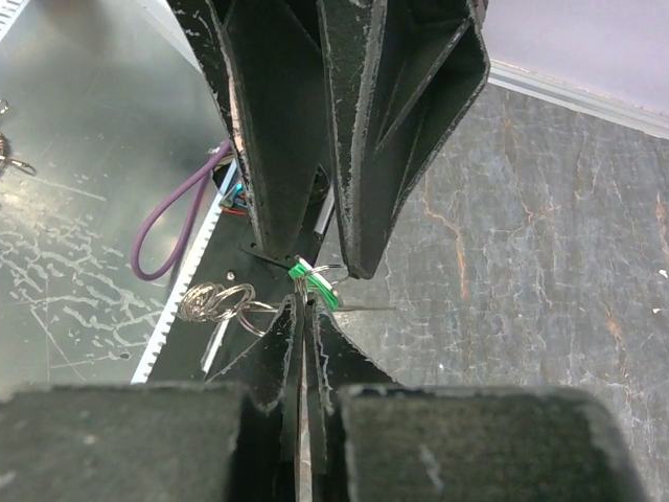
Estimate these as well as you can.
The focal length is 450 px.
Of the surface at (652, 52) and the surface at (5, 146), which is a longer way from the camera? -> The surface at (652, 52).
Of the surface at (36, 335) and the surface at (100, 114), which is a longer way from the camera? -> The surface at (100, 114).
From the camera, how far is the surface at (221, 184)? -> 20.2in.
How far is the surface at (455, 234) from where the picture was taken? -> 20.6in.
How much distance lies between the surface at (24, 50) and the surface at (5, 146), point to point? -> 5.4in.
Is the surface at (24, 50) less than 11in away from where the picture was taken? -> Nope.
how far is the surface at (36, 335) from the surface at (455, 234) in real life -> 18.1in.
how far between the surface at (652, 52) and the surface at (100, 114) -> 26.9in.
